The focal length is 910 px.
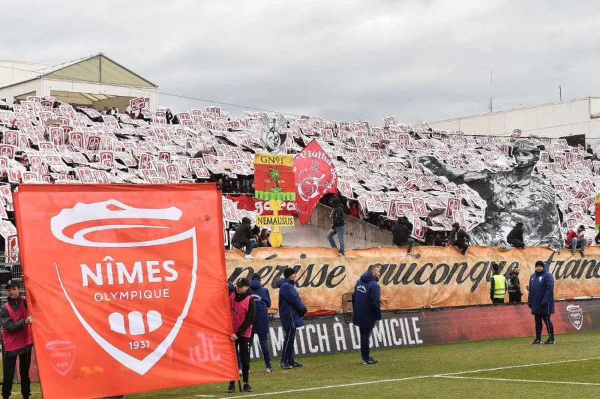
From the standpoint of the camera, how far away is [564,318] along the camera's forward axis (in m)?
23.2

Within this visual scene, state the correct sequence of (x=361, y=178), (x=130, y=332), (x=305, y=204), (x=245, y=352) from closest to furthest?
(x=130, y=332)
(x=245, y=352)
(x=305, y=204)
(x=361, y=178)

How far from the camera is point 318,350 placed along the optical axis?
1883 cm

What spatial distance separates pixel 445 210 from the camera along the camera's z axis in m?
36.7

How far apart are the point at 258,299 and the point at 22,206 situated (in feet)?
20.9

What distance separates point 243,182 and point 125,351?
2330 centimetres

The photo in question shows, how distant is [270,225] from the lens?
20.8 meters

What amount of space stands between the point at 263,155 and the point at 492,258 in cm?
778

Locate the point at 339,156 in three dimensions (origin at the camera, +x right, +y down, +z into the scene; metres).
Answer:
(1.78, -1.95, 41.44)

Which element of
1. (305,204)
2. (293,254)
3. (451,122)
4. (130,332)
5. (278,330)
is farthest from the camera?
(451,122)

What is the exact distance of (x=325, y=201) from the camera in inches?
1431

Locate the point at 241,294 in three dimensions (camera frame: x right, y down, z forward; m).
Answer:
(-0.89, 1.44, 13.70)

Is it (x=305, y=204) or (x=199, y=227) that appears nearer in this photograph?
(x=199, y=227)

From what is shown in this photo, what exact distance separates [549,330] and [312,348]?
17.4ft

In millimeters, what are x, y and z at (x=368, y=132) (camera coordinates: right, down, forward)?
(3487, -3436, 46344)

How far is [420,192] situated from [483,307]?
17231mm

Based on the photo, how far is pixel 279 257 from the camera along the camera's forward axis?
71.6 feet

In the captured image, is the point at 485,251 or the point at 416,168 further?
the point at 416,168

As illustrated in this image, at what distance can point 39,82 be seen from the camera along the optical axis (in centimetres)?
4331

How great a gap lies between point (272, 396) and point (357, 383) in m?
1.72

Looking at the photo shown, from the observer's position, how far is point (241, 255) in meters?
21.1

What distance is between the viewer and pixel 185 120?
4034 centimetres

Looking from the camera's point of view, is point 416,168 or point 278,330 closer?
point 278,330
